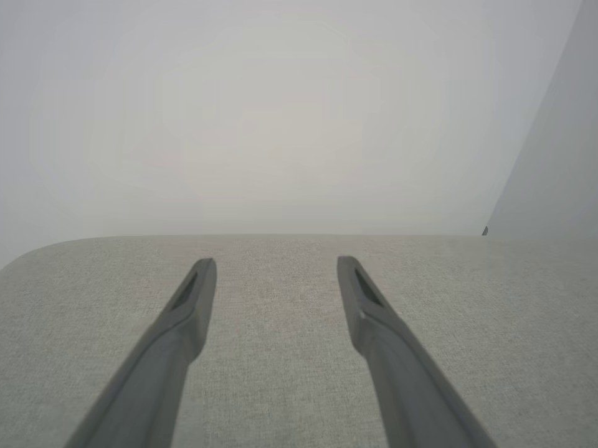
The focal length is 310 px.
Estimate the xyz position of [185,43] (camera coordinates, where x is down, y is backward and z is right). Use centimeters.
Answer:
(-28.7, -44.8, -17.9)

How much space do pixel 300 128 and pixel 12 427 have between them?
525 millimetres

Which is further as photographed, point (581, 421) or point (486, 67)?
point (486, 67)

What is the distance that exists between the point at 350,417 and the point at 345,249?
0.732 ft

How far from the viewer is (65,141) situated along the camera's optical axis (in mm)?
490

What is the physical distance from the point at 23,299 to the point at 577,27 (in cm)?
94.3

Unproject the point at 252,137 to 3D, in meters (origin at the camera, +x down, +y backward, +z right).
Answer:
(-0.162, -0.544, -0.087)

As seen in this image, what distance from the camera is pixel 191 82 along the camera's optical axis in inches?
18.88

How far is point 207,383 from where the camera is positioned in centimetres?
23.1

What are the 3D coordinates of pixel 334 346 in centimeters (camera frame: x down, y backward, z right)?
(10.7, -26.8, 3.0)

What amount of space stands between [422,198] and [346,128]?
0.809 ft

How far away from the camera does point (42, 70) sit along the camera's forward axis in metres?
0.428

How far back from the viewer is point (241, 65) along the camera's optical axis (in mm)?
480

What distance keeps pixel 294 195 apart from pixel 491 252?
1.149 feet

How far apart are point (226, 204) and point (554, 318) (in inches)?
20.51

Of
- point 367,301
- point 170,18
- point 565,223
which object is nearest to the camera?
point 367,301

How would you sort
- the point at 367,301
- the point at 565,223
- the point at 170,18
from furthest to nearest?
the point at 565,223
the point at 170,18
the point at 367,301

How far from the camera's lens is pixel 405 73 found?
0.533 meters

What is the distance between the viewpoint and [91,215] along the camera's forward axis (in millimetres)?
567

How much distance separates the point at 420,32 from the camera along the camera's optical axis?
0.502 m

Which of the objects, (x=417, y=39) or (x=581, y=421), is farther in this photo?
(x=417, y=39)

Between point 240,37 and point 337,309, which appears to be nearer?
point 337,309

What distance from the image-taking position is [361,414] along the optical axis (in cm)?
22.1
